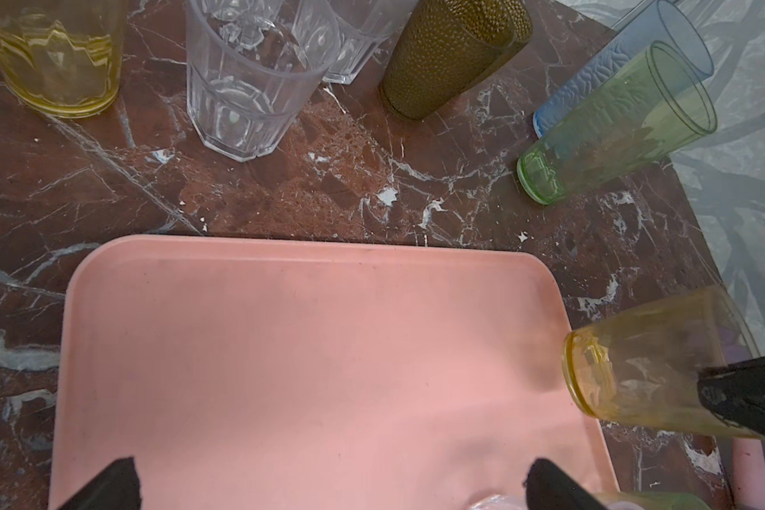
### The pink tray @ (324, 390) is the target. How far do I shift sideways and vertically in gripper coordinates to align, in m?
0.005 m left, 0.088 m down

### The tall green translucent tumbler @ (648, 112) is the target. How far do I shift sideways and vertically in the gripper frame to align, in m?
0.252 m right, 0.052 m up

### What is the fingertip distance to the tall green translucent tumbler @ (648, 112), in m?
0.365 m

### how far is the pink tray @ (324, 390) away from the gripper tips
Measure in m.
0.151 m

